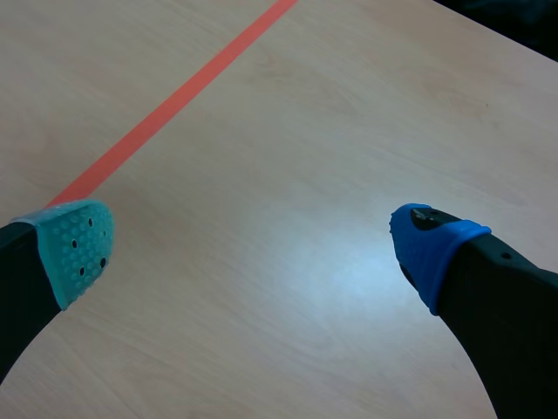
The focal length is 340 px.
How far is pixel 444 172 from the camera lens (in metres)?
0.37

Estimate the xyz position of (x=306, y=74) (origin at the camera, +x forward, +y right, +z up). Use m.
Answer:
(0.404, 0.026, 0.158)

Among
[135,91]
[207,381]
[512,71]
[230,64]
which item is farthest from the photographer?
[512,71]

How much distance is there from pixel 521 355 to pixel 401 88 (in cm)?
40.5

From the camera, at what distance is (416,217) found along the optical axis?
97 mm

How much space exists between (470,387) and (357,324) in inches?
4.13

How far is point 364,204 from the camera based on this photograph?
338 millimetres

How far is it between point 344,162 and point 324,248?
9.9 centimetres

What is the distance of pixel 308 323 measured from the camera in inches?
11.04

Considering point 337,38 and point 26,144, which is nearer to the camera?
point 26,144

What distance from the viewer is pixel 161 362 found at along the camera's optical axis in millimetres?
252

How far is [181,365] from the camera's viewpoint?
253 millimetres

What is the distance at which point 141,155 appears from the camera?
0.33m

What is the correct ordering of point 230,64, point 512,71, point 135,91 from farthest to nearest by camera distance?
1. point 512,71
2. point 230,64
3. point 135,91

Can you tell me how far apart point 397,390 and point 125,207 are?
274 mm

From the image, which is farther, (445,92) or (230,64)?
(445,92)

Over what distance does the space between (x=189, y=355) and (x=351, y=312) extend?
0.14 meters

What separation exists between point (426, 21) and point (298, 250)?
40.4 cm

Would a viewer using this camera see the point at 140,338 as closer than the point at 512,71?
Yes

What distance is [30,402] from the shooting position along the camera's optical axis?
0.755 ft

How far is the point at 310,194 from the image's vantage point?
334 mm

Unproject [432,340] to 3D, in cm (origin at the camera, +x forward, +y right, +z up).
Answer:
(28.9, 12.6, -11.4)

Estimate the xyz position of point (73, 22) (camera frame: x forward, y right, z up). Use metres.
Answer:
(0.386, -0.242, 0.213)
